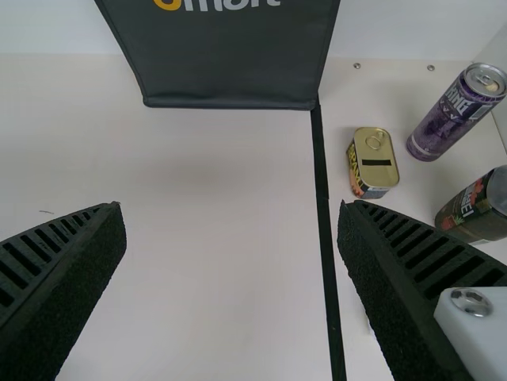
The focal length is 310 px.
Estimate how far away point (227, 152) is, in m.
0.502
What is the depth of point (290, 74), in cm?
47.3
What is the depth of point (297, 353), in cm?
38.4
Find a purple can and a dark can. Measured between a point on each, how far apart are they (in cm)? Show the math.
Purple can: pixel (479, 87), depth ≈ 37.2 cm
Dark can: pixel (474, 217), depth ≈ 37.2 cm
Gap across the image ≈ 15.7 cm
Depth gap = 37.2 − 37.2 = 0.0 cm
Total distance = √(gap across the image² + depth gap²) = √(15.7² + 0.0²) = 15.7 cm
